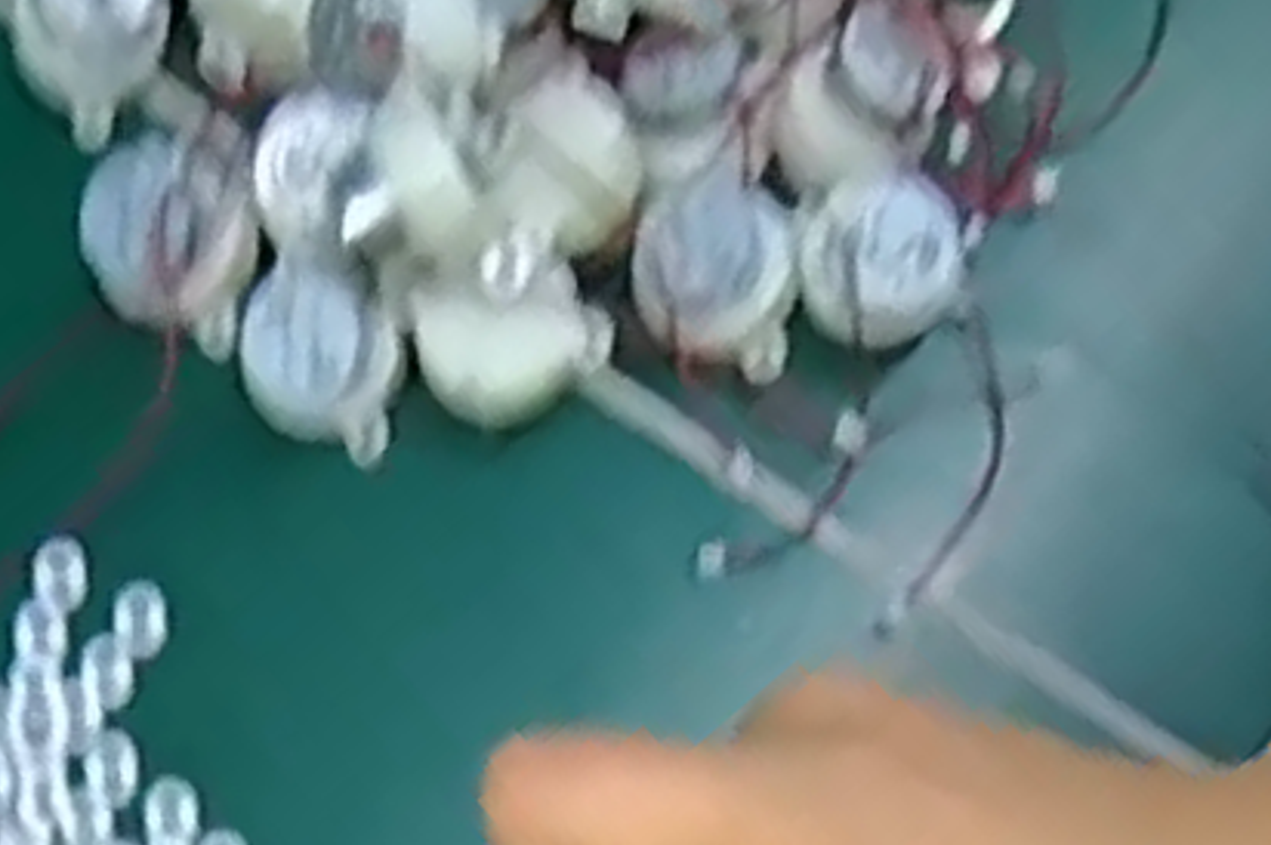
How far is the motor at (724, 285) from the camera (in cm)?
38.9
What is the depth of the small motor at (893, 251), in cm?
39.2
